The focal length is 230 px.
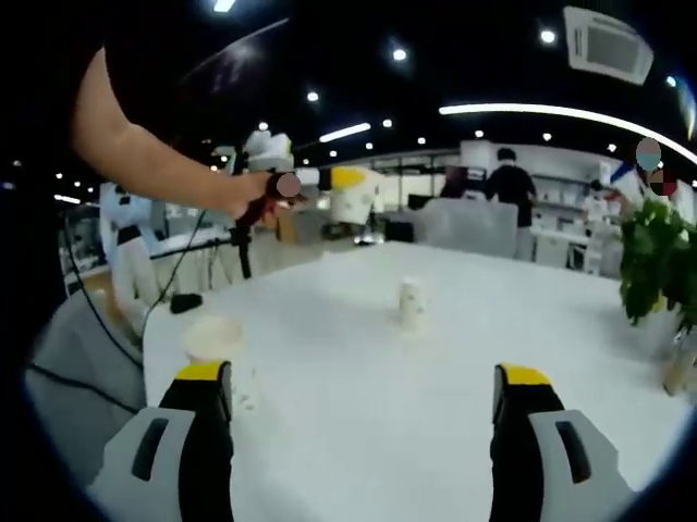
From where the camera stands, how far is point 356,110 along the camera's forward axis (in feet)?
11.81

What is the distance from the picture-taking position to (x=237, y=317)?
1.453 ft

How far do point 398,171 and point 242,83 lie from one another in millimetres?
4414

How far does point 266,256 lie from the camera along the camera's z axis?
459.8 cm

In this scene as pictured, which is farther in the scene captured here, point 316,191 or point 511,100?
point 511,100

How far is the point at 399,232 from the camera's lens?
15.133 feet

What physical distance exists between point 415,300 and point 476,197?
2.91 metres

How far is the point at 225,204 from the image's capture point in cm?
30.9

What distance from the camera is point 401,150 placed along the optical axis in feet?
17.63

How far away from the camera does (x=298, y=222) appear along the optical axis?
5.38 m

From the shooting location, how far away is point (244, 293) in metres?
0.57

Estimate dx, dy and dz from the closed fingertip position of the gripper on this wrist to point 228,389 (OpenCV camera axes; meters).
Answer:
(-0.073, 0.004, -0.043)

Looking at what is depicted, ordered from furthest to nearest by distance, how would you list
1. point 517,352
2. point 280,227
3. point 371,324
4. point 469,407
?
point 280,227
point 371,324
point 517,352
point 469,407

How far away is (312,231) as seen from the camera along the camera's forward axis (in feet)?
18.46

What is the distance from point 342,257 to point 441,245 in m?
0.52

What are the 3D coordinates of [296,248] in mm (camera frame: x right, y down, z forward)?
(-1451, -387, 5222)

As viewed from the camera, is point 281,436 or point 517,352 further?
point 517,352

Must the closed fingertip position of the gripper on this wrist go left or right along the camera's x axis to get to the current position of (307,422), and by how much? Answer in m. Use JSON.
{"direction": "left", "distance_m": 0.069}

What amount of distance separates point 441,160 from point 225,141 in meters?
5.23

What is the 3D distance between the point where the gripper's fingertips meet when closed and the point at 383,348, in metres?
0.24

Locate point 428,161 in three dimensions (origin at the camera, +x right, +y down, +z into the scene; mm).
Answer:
(1766, -2656, 5310)

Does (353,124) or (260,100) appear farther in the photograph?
(353,124)

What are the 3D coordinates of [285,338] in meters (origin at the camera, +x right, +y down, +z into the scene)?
(-0.128, 0.129, 0.376)

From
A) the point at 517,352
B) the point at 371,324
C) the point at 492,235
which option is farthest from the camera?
the point at 492,235

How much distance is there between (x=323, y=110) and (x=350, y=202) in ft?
13.86

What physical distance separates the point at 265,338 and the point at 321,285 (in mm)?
283

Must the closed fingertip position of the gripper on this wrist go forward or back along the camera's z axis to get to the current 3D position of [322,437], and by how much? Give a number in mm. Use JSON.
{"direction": "forward", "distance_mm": 61}
